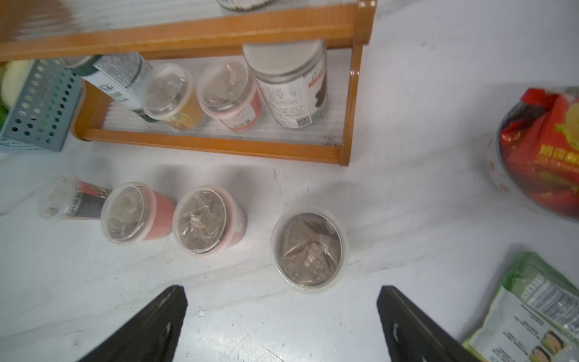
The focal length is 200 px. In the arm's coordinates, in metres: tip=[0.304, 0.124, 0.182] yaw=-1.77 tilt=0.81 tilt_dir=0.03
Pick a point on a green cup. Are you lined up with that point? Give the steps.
Green cup: at (310, 252)
Going straight down, the gripper lands at: (307, 274)
Error right in the picture: about 0.004 m
Error up in the picture: about 0.018 m
Picture right, in the arm's axes = (cos(yaw), sin(yaw)) = (cos(-1.77), sin(-1.77)) = (-0.198, -0.980)
Picture up, in the arm's axes = (-sin(yaw), cos(yaw)) = (0.980, -0.198)
Move = error right * picture right + error up * picture up = 0.004 * (-0.198, -0.980) + 0.018 * (0.980, -0.198) = (0.017, -0.007) m
Goal = tip + move = (0.304, 0.124) + (0.017, -0.007) = (0.321, 0.117) m
Distance to move = sqrt(0.017^2 + (-0.007)^2) = 0.018 m
Lined up (within 0.02 m)? 0.018 < 0.02, so yes
